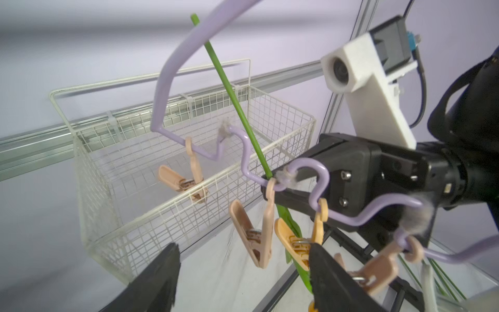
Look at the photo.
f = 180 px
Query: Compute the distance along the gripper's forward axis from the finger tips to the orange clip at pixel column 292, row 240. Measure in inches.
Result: 1.3 inches
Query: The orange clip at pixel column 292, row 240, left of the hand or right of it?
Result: right
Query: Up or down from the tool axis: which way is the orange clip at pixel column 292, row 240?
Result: down
